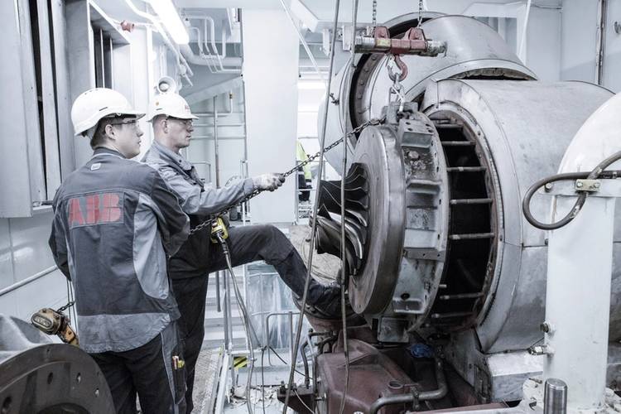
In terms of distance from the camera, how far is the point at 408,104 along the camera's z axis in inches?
51.0

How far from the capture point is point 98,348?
1346 millimetres

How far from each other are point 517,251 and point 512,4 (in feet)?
8.76

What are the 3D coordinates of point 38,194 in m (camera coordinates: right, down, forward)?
(-1.03, -0.05, 1.68)

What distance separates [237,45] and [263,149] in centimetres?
322

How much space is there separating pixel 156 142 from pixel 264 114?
137 centimetres

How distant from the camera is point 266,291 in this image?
3.80 m

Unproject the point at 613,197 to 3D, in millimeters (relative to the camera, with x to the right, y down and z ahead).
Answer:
(548, -17, 806)

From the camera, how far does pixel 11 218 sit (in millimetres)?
1688

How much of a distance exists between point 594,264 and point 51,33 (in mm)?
2179

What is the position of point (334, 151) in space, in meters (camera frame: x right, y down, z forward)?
(0.13, -0.31, 2.47)

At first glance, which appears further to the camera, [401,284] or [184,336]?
[184,336]

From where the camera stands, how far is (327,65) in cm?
571

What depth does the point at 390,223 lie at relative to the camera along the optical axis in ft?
3.76

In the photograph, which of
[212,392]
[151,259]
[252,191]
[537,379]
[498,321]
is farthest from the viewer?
[212,392]

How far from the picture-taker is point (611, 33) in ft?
8.73

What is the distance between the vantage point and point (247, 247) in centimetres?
213

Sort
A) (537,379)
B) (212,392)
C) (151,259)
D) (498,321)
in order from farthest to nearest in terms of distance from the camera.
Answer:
1. (212,392)
2. (151,259)
3. (498,321)
4. (537,379)

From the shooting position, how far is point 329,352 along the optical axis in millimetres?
1891

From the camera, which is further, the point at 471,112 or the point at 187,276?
the point at 187,276

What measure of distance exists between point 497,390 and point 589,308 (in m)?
0.44

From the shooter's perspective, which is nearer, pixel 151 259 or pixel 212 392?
pixel 151 259

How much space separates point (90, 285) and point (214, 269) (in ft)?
2.75
